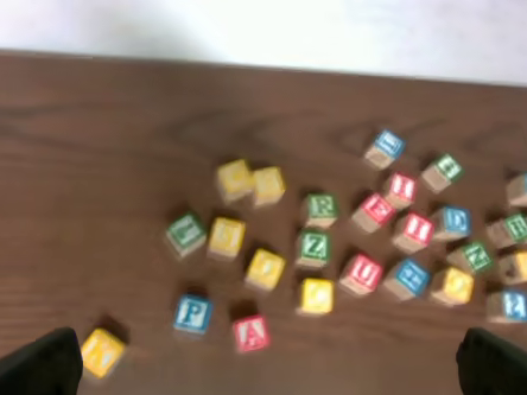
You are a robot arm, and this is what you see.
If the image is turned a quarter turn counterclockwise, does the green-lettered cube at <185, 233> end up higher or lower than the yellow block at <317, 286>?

lower

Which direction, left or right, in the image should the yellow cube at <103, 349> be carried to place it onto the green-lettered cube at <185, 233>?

right

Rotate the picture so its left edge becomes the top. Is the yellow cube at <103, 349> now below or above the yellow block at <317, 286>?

above

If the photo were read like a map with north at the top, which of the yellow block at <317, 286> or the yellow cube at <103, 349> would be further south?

the yellow cube

